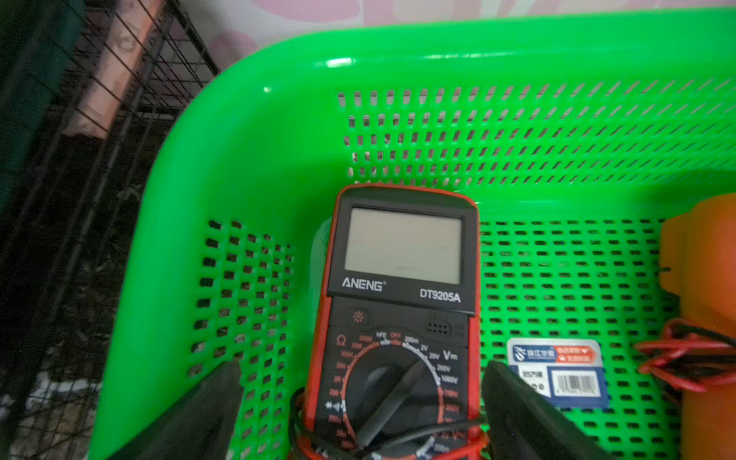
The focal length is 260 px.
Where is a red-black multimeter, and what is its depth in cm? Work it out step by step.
Location: (395, 368)
Endpoints: (318, 315), (478, 324)
Apparent size = √((478 - 318)² + (324 - 315)²) = 160 px
Actual size ≈ 8.1 cm
Distance from the camera = focal length × actual size / apparent size = 260 × 8.1 / 160 = 13.2 cm
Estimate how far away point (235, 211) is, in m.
0.12
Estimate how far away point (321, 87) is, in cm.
10.8
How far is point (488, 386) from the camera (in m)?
0.10
